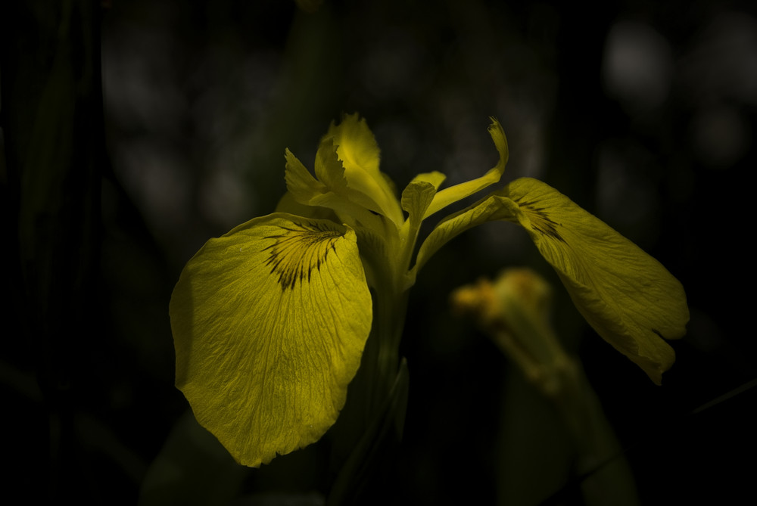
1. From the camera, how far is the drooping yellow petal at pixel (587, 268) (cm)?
In this image, the depth of the drooping yellow petal at pixel (587, 268) is roughly 15.3 cm.
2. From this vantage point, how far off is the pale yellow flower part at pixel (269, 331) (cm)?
The scene depth at the pale yellow flower part at pixel (269, 331) is 13.5 cm.
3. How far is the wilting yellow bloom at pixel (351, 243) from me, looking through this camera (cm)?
The image puts the wilting yellow bloom at pixel (351, 243) at a depth of 14.0 cm.
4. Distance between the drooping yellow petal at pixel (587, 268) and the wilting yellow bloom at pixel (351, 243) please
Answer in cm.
Going straight from the drooping yellow petal at pixel (587, 268) to the wilting yellow bloom at pixel (351, 243) covers 4.7 cm.
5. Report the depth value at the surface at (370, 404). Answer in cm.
From the viewpoint of this photo, the surface at (370, 404) is 15.4 cm away.
